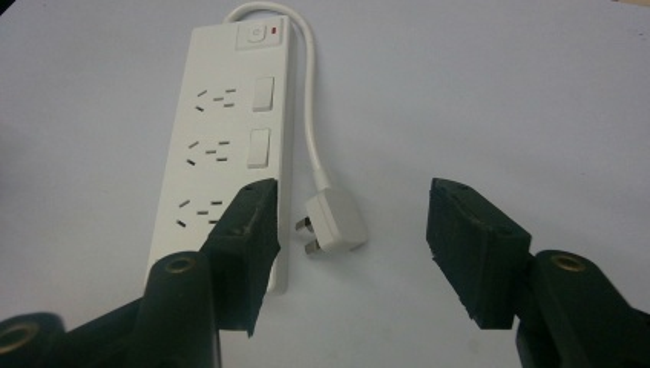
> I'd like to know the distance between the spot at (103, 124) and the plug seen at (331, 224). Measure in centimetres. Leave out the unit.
23.8
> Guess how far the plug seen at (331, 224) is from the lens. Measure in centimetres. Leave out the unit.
18.8
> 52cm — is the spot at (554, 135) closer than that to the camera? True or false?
True.
